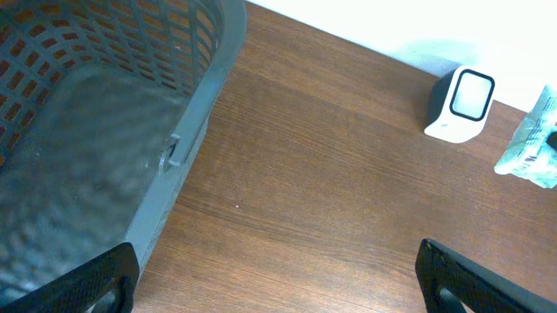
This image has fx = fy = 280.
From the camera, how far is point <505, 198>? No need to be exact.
~23 inches.
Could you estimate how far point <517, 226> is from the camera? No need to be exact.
~22 inches.
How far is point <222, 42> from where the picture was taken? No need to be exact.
~9 inches.
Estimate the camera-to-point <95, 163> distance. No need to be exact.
~17 inches.
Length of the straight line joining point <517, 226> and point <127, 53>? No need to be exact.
~31 inches.
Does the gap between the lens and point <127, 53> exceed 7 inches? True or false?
True.
